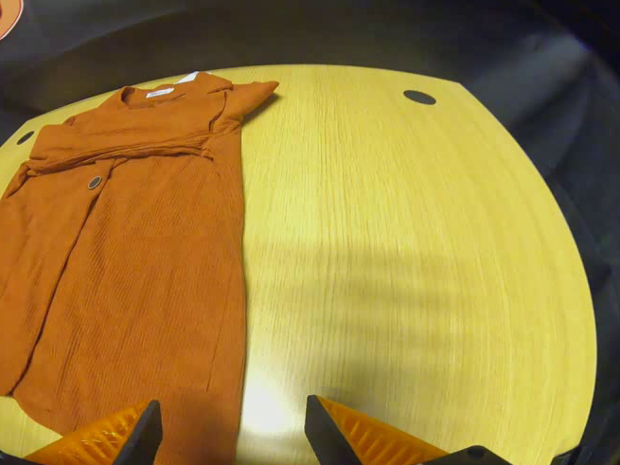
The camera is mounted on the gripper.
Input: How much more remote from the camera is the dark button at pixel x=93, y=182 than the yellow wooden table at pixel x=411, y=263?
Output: about 5.5 cm
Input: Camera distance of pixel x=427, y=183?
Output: about 31.3 cm
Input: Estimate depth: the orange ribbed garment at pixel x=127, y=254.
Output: about 24.1 cm
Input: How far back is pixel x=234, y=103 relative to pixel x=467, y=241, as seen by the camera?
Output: about 12.0 cm
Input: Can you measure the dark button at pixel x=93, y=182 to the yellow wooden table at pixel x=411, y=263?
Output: about 36.7 cm
